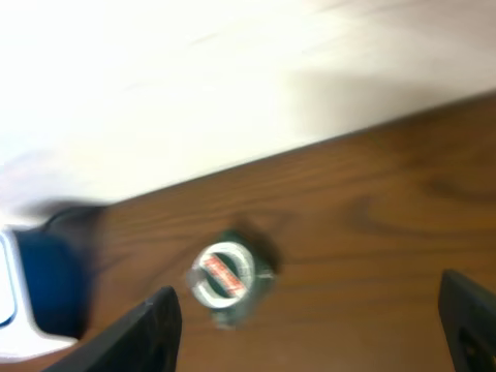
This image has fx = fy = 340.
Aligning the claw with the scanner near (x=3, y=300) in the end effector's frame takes 265mm to the left and 146mm down.
